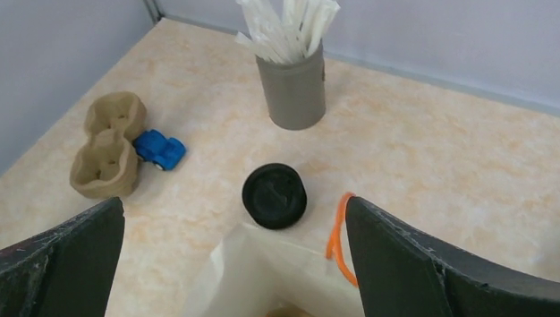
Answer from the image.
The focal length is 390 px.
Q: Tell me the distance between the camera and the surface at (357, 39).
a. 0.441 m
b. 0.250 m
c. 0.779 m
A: c.
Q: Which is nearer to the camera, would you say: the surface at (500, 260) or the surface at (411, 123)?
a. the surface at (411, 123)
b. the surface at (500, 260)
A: b.
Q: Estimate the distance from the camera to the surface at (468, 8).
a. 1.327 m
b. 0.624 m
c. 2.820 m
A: b.
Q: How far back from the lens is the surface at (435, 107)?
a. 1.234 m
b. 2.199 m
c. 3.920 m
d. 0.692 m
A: d.
